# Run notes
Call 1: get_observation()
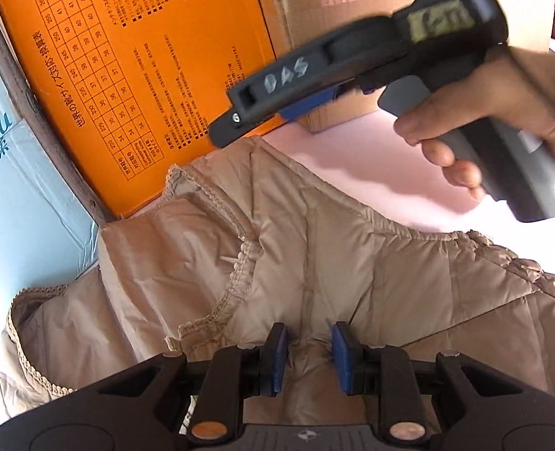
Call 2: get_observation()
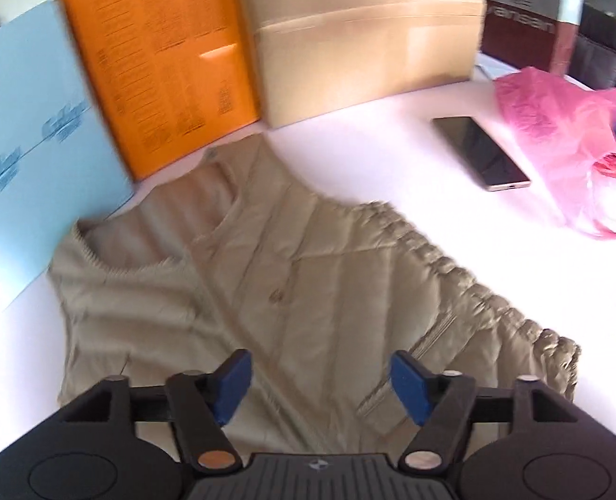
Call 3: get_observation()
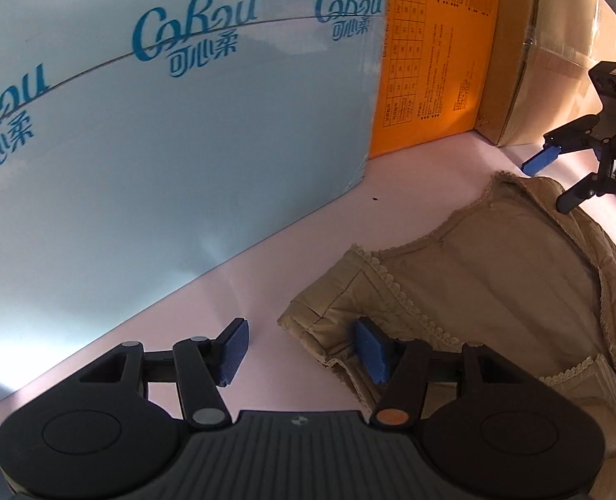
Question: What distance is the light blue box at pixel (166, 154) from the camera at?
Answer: 134 mm

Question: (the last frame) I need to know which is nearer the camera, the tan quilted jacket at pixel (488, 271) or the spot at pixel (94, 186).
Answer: the spot at pixel (94, 186)

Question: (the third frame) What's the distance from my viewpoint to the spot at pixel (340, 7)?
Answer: 138 mm

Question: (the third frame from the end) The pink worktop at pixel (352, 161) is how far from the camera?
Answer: 250 mm

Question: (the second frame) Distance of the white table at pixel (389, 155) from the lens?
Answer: 421 mm

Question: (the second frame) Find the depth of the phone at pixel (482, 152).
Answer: 400 mm

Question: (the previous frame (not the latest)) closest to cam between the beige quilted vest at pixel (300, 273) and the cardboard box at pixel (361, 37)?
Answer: the beige quilted vest

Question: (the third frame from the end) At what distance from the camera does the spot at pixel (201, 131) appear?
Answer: 302 mm

